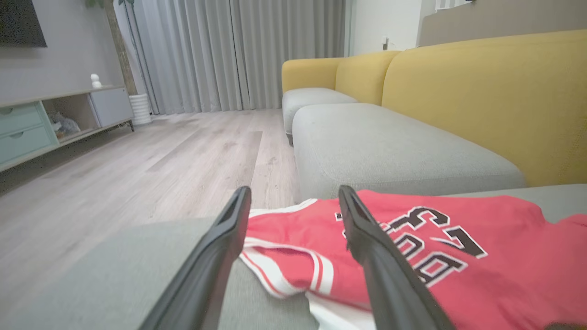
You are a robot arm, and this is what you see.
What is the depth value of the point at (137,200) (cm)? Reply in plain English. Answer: The point at (137,200) lies at roughly 112.3 cm from the camera.
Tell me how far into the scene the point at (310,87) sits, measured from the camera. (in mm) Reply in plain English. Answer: Relative to the camera, the point at (310,87) sits at a depth of 2611 mm.
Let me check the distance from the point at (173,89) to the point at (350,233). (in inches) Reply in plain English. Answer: The estimated distance from the point at (350,233) to the point at (173,89) is 152.7 in.
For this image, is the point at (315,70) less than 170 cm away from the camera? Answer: Nope.
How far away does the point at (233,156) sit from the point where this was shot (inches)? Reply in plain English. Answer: In this image, the depth of the point at (233,156) is roughly 65.2 in.
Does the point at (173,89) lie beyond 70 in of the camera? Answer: Yep.
